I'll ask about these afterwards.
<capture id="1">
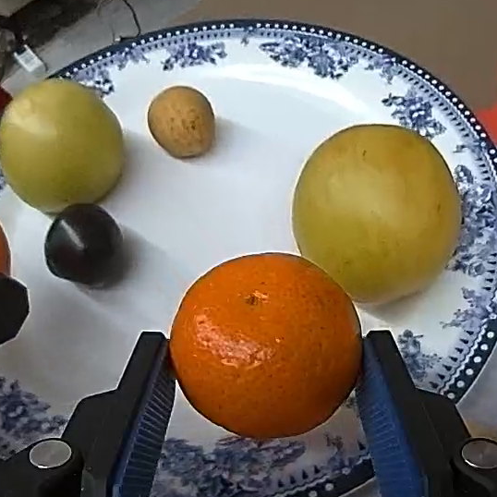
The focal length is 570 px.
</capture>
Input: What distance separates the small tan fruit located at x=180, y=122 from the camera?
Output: 0.208 metres
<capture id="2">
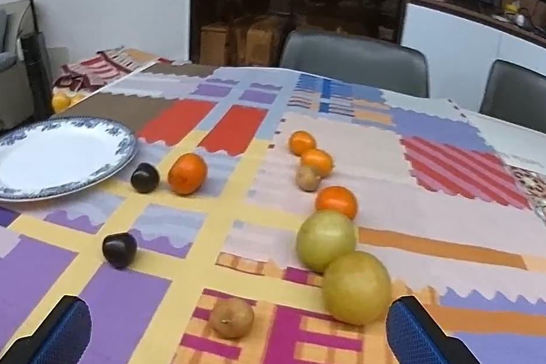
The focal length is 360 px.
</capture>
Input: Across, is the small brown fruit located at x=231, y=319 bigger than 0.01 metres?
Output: yes
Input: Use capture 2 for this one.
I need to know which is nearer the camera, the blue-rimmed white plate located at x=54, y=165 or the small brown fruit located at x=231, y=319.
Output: the small brown fruit
